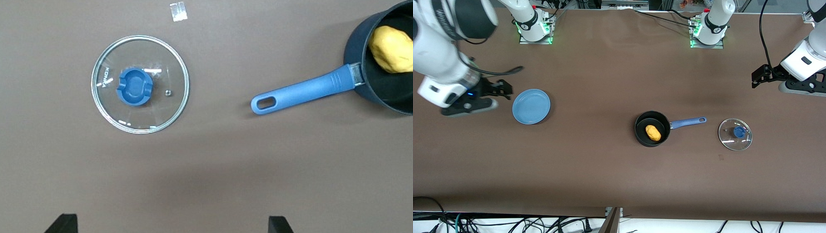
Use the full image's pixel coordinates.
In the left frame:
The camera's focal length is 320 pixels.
- pointing at the lid at pixel <140, 84>: required horizontal and vertical move
- left: 3.1 in and up: 2.2 in
- What is the remaining forward travel for the fingers to reach the lid at pixel <140, 84>?
- 14.2 in
